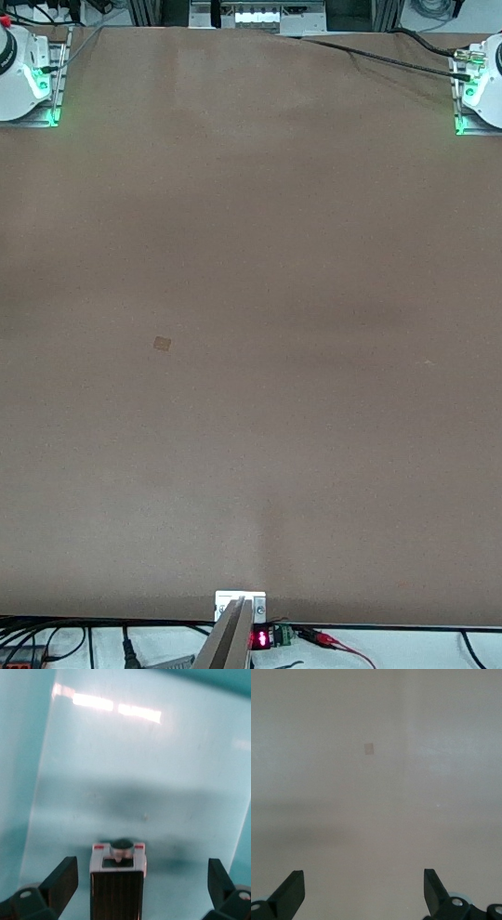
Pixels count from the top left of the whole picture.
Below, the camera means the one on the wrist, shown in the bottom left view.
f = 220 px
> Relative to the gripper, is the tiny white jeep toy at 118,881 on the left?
yes
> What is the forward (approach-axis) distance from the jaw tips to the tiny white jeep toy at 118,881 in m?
0.014
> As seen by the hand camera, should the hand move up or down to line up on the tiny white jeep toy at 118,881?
down
